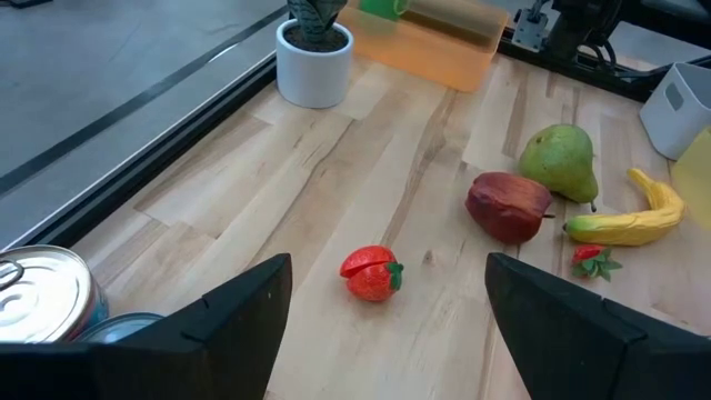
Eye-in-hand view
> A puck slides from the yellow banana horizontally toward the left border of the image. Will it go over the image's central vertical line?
yes
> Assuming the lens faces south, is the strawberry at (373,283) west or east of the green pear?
east
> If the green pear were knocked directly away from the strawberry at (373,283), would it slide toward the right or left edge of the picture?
right
